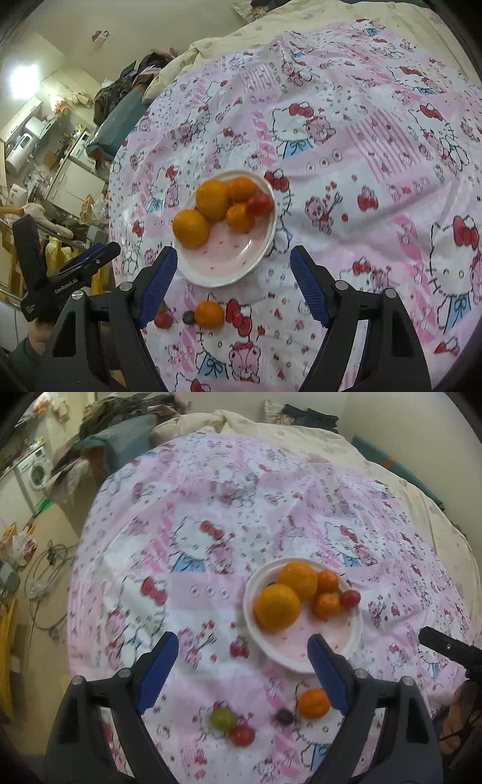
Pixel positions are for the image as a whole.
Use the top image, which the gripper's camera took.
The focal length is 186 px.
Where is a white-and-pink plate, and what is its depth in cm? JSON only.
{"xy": [229, 262], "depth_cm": 26.7}
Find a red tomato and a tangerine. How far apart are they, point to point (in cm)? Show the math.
Red tomato: at (260, 204), depth ~ 23.9 cm
Tangerine: at (210, 314), depth ~ 21.7 cm
Difference in the image plane ~ 16.5 cm
Depth difference = 23.9 - 21.7 = 2.2 cm
Total distance = sqrt(difference in the image plane**2 + depth difference**2) = sqrt(16.5**2 + 2.2**2) = 16.6 cm
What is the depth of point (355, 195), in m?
0.196
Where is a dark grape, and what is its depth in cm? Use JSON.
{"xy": [188, 317], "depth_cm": 24.2}
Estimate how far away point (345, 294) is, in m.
0.065
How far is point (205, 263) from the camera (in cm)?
28.8
